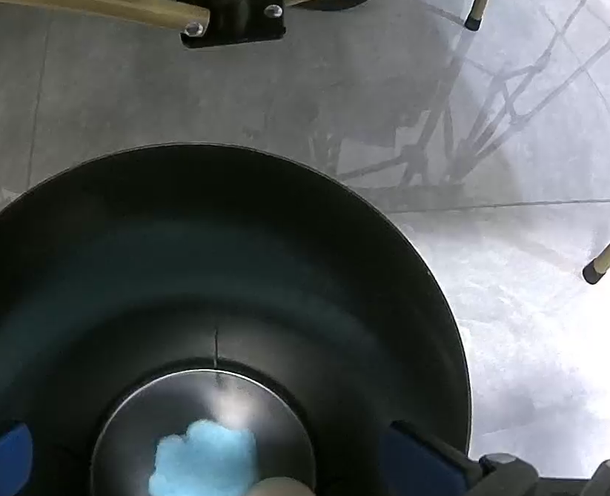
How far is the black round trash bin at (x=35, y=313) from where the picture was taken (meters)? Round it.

Around 0.25 meters.

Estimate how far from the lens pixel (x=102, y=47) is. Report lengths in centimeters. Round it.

Around 66 centimeters.

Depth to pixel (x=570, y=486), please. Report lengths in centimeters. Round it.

Around 9 centimeters.

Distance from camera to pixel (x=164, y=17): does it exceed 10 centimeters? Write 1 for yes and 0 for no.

1

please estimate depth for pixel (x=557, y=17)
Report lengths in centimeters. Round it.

Around 86 centimeters.

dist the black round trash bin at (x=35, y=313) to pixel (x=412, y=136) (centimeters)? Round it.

Around 50 centimeters.

